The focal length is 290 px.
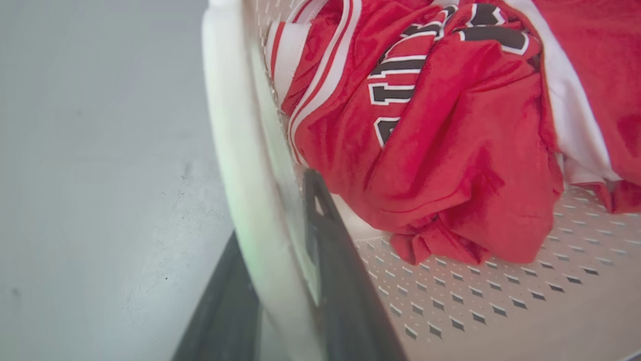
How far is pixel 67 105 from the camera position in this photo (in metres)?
0.320

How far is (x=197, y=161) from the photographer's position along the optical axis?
35.3 cm

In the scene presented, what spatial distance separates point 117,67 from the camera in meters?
0.329

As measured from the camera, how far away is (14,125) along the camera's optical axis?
0.309 meters

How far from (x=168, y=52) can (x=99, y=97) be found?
102mm

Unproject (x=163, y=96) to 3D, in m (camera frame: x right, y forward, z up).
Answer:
(-0.199, 0.344, 0.106)

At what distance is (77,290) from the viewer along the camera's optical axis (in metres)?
0.339

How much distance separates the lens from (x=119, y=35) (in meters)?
0.325

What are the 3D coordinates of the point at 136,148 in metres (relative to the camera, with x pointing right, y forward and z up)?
(-0.229, 0.340, 0.039)

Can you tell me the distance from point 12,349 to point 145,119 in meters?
0.343

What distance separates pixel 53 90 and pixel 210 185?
226 mm

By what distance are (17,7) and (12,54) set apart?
60mm

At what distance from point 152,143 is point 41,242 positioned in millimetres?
183

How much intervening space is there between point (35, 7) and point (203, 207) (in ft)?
1.070

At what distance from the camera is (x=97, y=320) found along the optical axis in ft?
1.138

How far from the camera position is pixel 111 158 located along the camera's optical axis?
33.5 cm

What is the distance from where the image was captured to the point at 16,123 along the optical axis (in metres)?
0.309

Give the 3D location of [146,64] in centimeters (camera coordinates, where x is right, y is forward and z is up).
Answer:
(-21.8, 33.6, 14.6)
